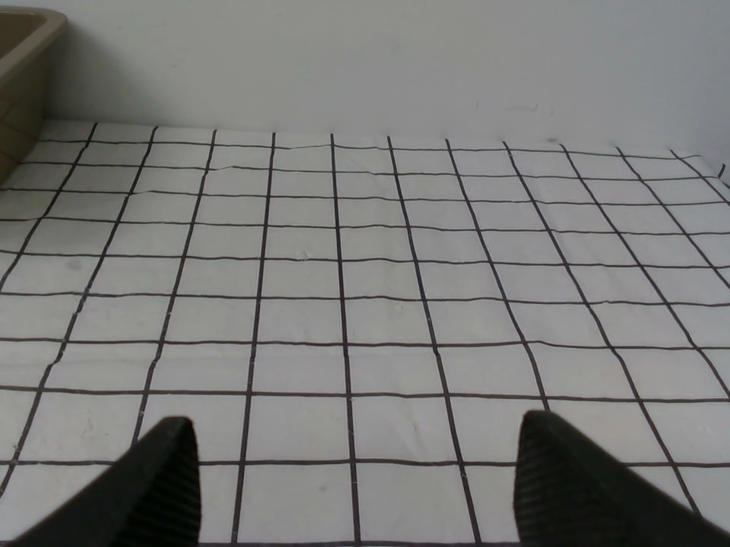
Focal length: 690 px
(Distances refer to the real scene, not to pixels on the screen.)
Question: How long would a straight line from the spot at (461, 500) to the spot at (226, 197) be? Reply in plain English.
Answer: About 0.277 m, straight-line.

Question: How long would a straight line from the spot at (284, 469) to the spot at (45, 371) be? Reply in plain English.
Answer: About 0.131 m, straight-line.

Question: How long would a straight line from the spot at (459, 488) to the spot at (356, 339) be? Reply in plain English.
Answer: About 0.103 m, straight-line.

